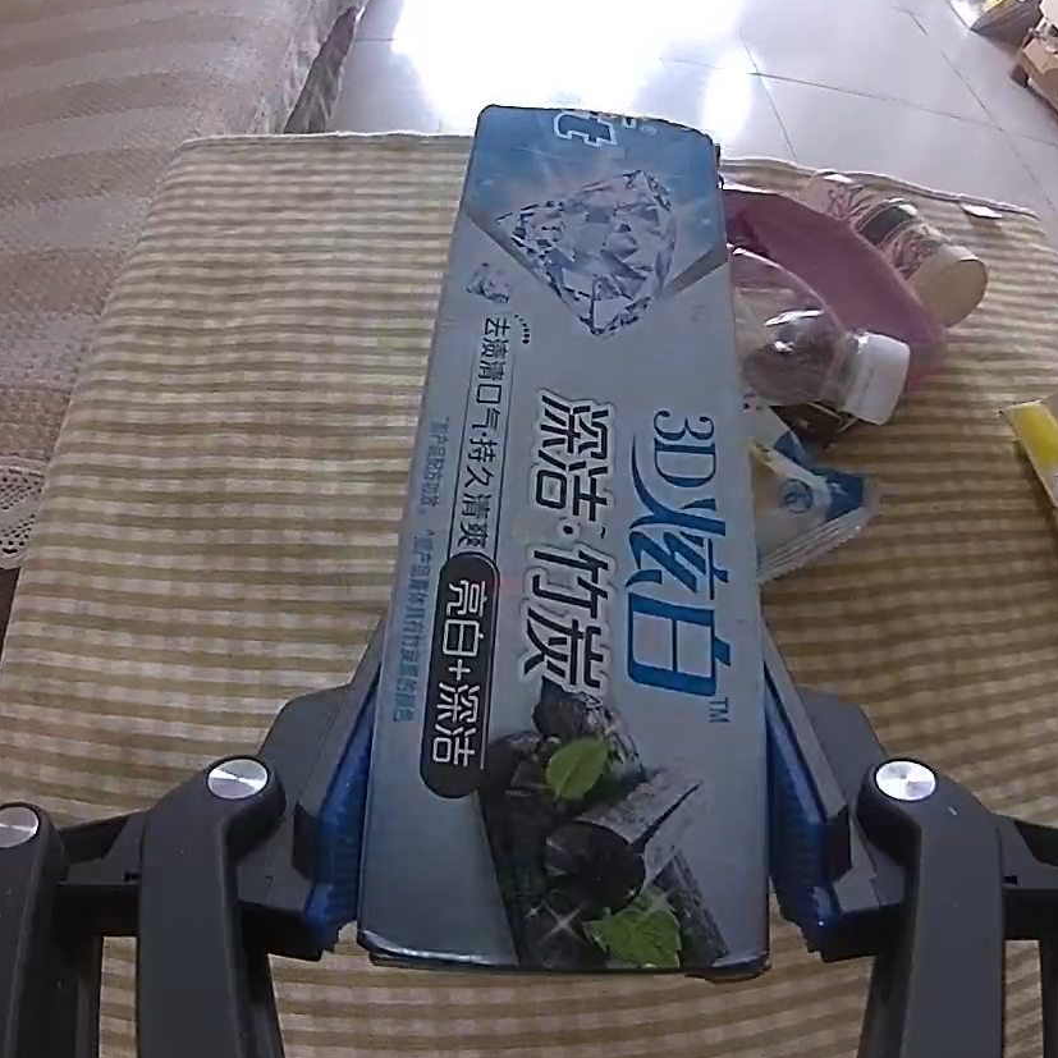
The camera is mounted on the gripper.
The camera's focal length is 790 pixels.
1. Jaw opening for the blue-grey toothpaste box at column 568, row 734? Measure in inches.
1.8 in.
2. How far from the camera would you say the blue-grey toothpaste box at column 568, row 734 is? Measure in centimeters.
8.8 cm.
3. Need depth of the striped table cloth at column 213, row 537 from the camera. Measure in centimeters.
25.8 cm.
